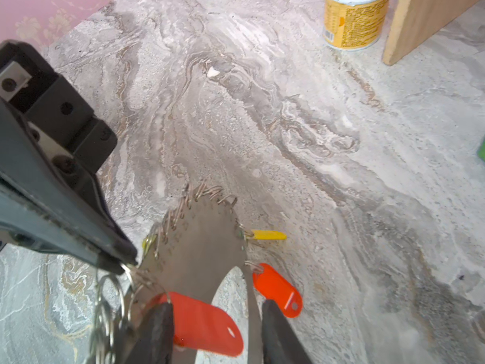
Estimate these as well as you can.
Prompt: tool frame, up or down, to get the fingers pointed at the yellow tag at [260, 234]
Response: down

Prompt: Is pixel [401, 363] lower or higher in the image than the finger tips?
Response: lower

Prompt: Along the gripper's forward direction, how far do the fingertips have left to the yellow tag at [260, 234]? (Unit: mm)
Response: 145 mm

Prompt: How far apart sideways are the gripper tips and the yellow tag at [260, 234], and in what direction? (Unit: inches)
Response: right: 1.8 in

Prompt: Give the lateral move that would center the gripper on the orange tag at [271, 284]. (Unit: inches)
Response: right: 1.9 in

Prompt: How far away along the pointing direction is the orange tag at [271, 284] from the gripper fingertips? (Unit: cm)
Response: 9.7 cm

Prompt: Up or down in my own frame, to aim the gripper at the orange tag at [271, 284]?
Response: down

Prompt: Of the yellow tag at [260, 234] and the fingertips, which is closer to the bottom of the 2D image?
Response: the fingertips

